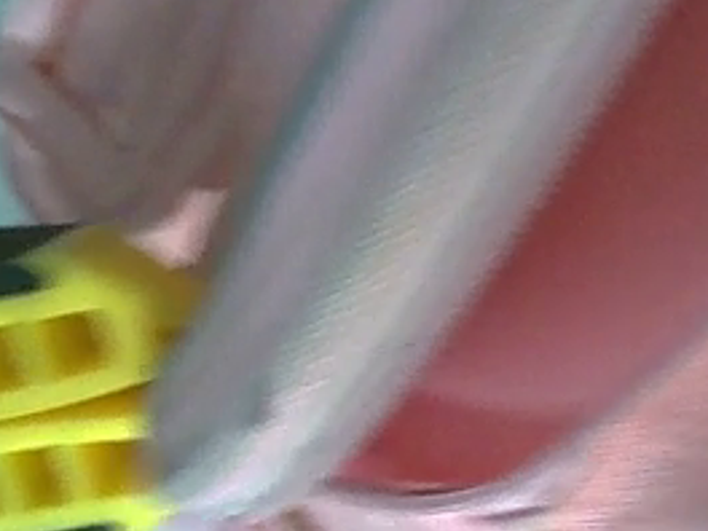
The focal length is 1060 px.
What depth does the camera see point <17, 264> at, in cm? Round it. 18 cm
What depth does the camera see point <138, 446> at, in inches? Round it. 8 in
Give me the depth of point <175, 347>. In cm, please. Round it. 19 cm
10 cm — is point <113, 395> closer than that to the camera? no
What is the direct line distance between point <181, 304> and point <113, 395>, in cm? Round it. 2 cm
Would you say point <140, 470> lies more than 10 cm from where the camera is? yes
